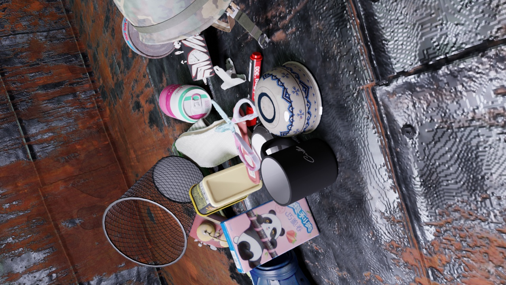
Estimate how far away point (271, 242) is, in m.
0.597
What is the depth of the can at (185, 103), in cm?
89.9
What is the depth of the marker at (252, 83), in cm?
65.3
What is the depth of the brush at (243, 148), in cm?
70.1
